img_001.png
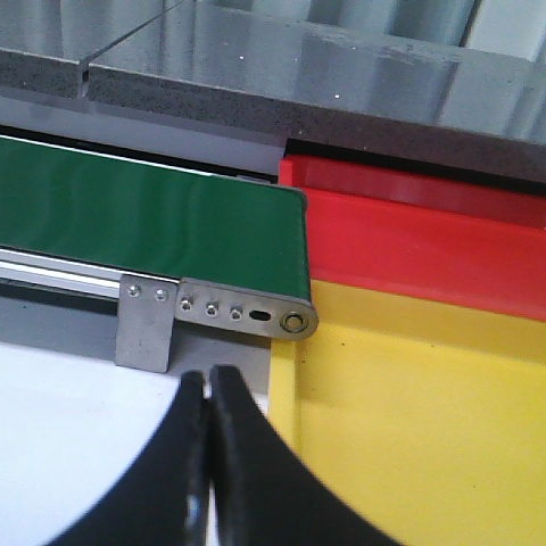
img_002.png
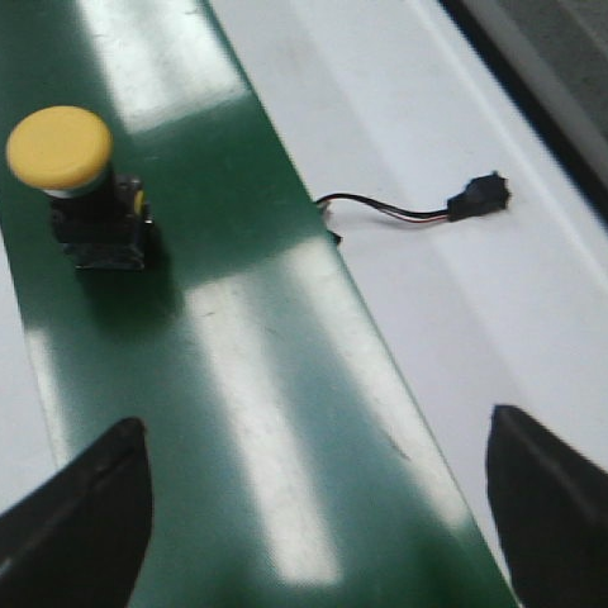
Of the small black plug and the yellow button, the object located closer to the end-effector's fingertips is the yellow button.
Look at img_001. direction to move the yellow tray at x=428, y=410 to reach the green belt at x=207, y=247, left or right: left
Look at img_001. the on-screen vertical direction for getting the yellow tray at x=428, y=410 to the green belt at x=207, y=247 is up
